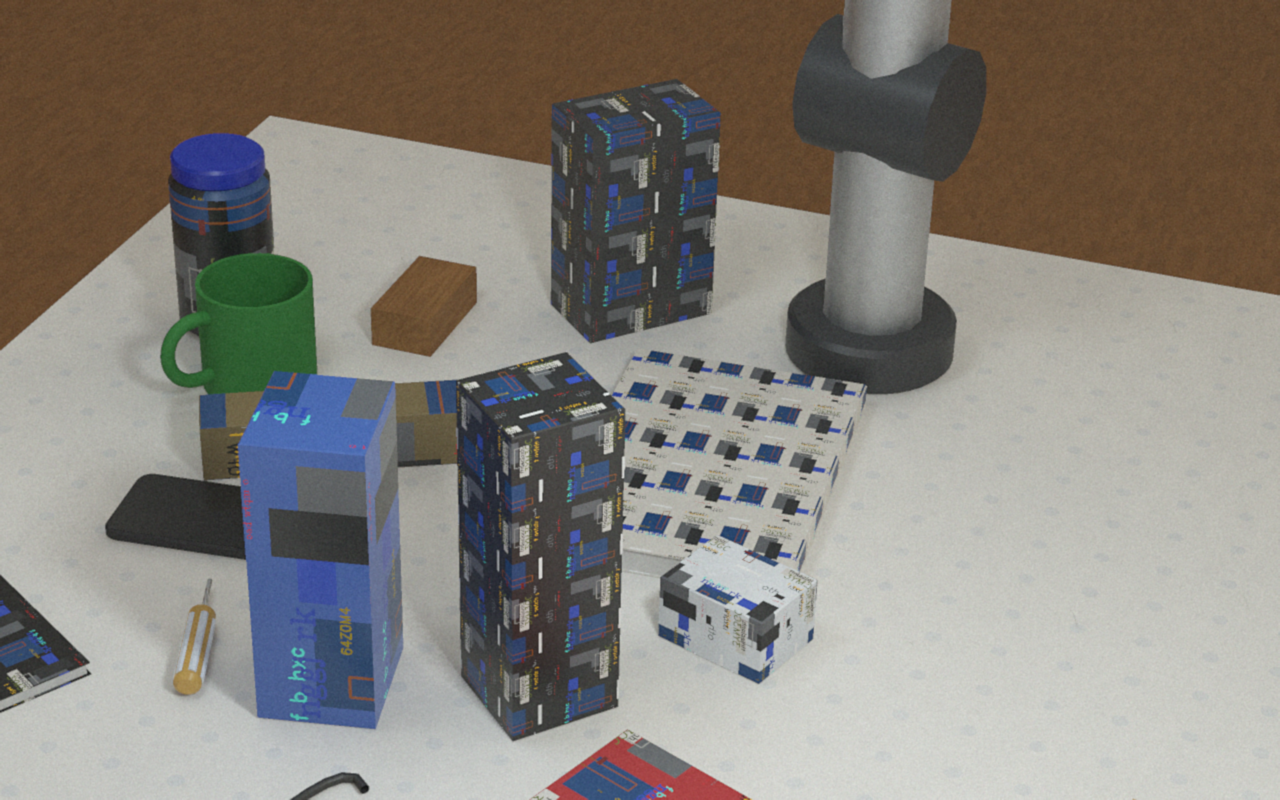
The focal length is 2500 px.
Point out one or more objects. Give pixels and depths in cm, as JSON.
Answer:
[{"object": "book", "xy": [728, 457], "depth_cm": 162.0}, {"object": "screwdriver", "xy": [195, 646], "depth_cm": 143.6}]

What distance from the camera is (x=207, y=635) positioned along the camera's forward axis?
145.2 centimetres

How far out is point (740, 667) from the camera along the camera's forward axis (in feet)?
4.754

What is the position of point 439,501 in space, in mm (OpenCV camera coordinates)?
(-129, 65, 1601)

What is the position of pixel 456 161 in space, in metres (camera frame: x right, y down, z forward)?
(-0.149, -0.193, 2.022)

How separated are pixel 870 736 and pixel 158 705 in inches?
15.89

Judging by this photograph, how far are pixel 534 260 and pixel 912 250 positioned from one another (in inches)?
12.65

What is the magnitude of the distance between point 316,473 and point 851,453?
46.4 centimetres

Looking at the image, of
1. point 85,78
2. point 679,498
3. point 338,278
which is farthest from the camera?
point 85,78

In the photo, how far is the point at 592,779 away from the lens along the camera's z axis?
4.418 ft

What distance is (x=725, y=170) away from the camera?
137.12 inches

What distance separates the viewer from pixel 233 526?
1.556 m

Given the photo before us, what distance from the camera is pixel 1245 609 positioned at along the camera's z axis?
152.1cm

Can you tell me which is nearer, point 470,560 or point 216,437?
point 470,560

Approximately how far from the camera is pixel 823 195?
3424 millimetres

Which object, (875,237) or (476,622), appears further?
(875,237)

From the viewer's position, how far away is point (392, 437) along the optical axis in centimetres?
137.8

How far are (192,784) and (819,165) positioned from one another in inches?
89.19
